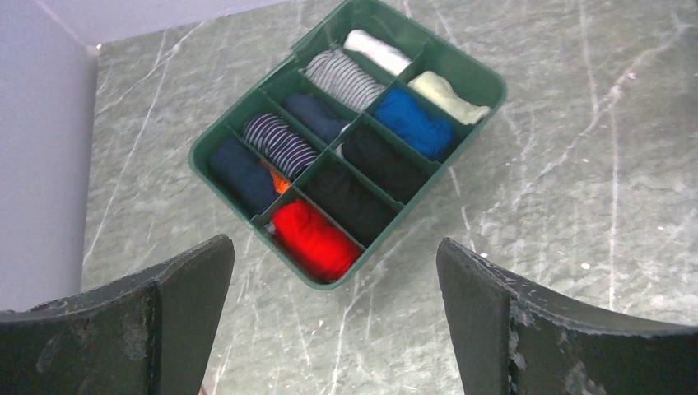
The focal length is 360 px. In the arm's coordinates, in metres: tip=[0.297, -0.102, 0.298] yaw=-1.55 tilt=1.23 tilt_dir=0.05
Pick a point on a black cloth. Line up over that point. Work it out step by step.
Black cloth: pixel (369, 152)
Spot straight below the gripper: (362, 296)
Error right in the picture: about 0.012 m
Error up in the picture: about 0.151 m
Picture right, in the arm's axes = (cos(yaw), sin(yaw)) = (cos(-1.55), sin(-1.55)) = (0.021, -1.000)
Picture up, in the arm's axes = (-sin(yaw), cos(yaw)) = (1.000, 0.021)
Move = error right * picture right + error up * picture up = 0.012 * (0.021, -1.000) + 0.151 * (1.000, 0.021) = (0.151, -0.009) m
Goal = tip + move = (0.297, -0.102) + (0.151, -0.009) = (0.448, -0.111) m
Distance to move = sqrt(0.151^2 + (-0.009)^2) = 0.151 m
Lined up before the move (within 0.02 m)? 0.151 >= 0.02, so no
